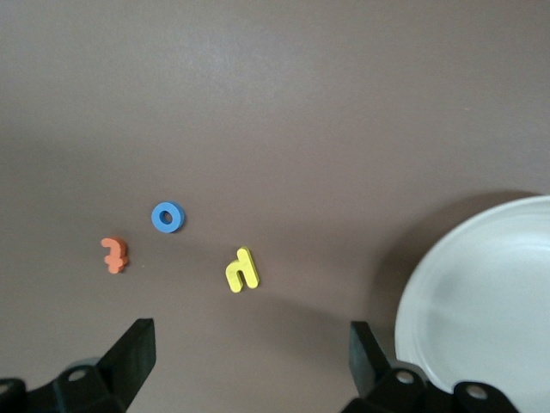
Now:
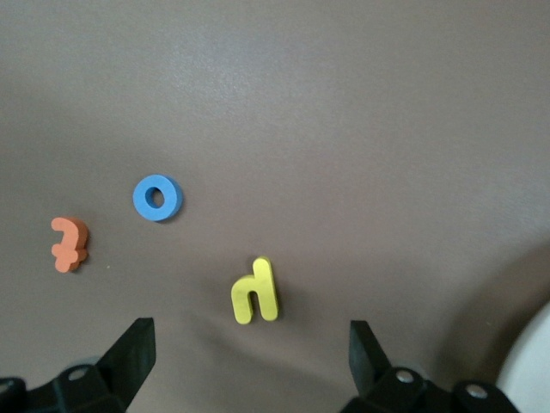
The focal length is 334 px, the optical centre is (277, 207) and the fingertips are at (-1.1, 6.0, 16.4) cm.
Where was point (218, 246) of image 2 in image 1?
[213, 243]
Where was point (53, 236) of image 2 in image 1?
[104, 250]
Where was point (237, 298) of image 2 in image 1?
[230, 276]
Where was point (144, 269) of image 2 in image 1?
[167, 265]
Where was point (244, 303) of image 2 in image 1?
[235, 278]
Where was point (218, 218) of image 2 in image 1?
[210, 224]
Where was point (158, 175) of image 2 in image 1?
[166, 202]
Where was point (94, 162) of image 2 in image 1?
[122, 196]
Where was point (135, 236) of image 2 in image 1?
[157, 244]
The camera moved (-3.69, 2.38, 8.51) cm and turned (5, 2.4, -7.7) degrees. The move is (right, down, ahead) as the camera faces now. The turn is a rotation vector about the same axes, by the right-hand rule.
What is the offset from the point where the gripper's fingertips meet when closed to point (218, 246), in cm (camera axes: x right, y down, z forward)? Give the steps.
Same point in image 1: (213, 243)
Lens distortion: small
Corrected for the turn = (213, 243) rotated by (-5, -2.4, 7.7) degrees = (191, 263)
Parallax in x = 191 - 218 = -27 px
Pixels from centre = 191 - 277 = -86 px
Depth = (focal length * move right - pixels from centre * move ahead) / parallax = (334 * (-3.69) - (-86) * 8.51) / (-27) = (-1232.46 - (-731.86)) / (-27) = -500.6 / (-27) = 18.5 cm
Right of the camera = (x - centre x) * depth / focal length = (218 - 277) * 18.5 / 334 = -3.3 cm
Down from the camera = (y - centre y) * depth / focal length = (246 - 207) * 18.5 / 334 = 2.2 cm
Offset = (right, down, depth) - fingertips = (-3.3, 2.2, 18.5) - (-1.1, 6.0, 16.4) = (-2.2, -3.8, 2.1) cm
Would the fingertips close on that exact spot? no
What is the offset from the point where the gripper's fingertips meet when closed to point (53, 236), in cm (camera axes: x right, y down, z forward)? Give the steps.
Same point in image 1: (104, 250)
Lens distortion: small
Corrected for the turn = (104, 250) rotated by (-5, -2.4, 7.7) degrees = (77, 256)
Parallax in x = 77 - 53 = 24 px
Pixels from centre = 77 - 277 = -200 px
Depth = (focal length * move right - pixels from centre * move ahead) / parallax = (334 * (-3.69) - (-200) * 8.51) / 24 = (-1232.46 - (-1702)) / 24 = 469.54 / 24 = 19.6 cm
Right of the camera ≈ -13.3 cm
Down from the camera ≈ 1.7 cm
Offset = (right, down, depth) - fingertips = (-13.3, 1.7, 19.6) - (-1.1, 6.0, 16.4) = (-12.2, -4.3, 3.2) cm
Would the fingertips close on that exact spot? no
